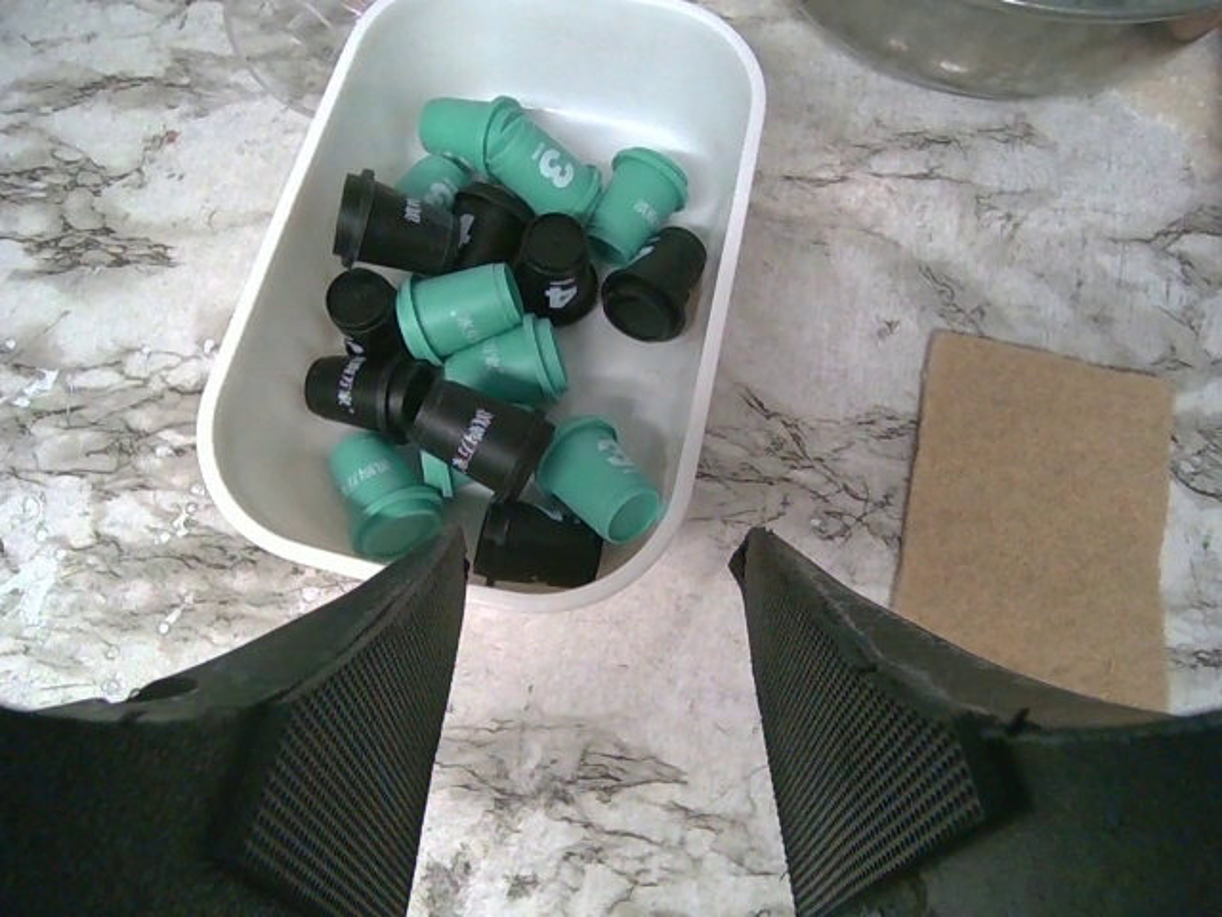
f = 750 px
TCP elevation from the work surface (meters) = 0.148
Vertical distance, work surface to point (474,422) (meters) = 0.061
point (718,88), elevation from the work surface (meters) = 0.058
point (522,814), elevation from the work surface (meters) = 0.000
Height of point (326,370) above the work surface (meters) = 0.033
